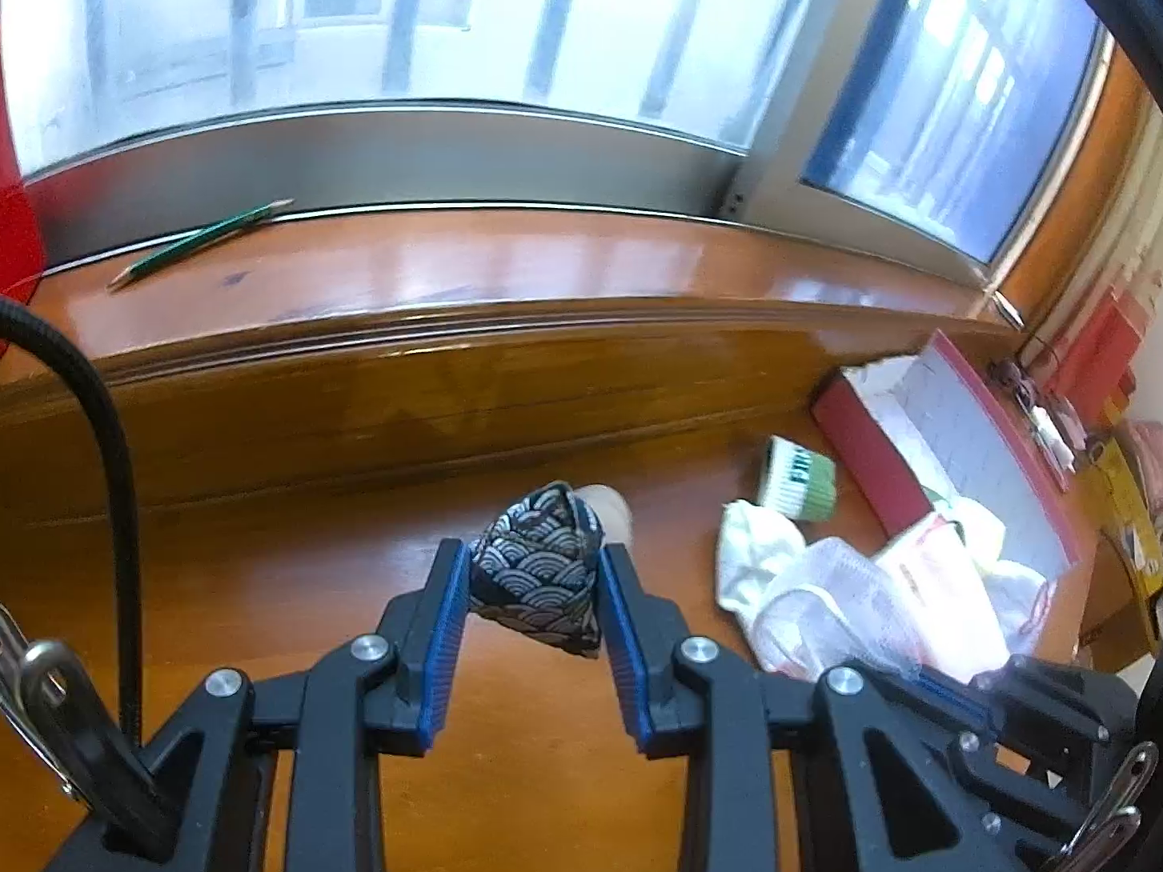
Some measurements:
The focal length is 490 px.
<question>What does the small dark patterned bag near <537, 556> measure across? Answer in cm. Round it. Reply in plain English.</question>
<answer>The physical width of the small dark patterned bag near <537, 556> comes out to 3 cm.</answer>
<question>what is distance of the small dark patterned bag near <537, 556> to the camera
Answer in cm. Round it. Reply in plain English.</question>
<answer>The depth of the small dark patterned bag near <537, 556> is 11 cm.</answer>
